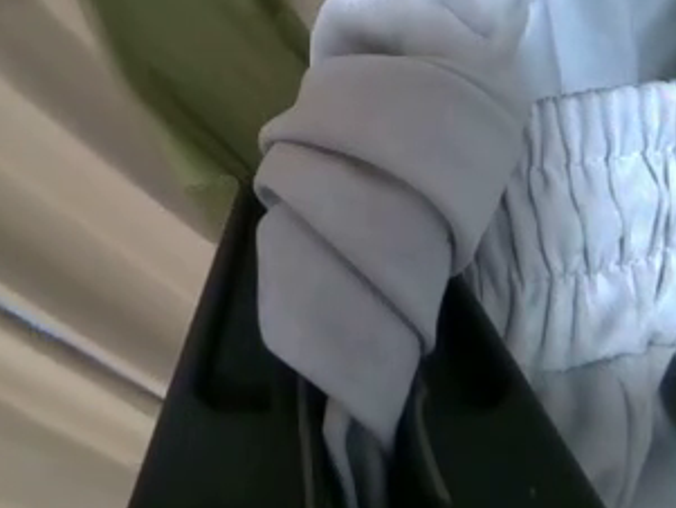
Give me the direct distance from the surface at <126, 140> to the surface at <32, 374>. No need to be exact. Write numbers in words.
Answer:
three hundred eleven millimetres
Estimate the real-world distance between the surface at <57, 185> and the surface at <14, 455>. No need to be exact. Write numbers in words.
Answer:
three hundred forty-one millimetres
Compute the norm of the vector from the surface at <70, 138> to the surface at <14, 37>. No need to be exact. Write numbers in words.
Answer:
one hundred twenty-four millimetres
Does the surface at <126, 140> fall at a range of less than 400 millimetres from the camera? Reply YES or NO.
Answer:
NO
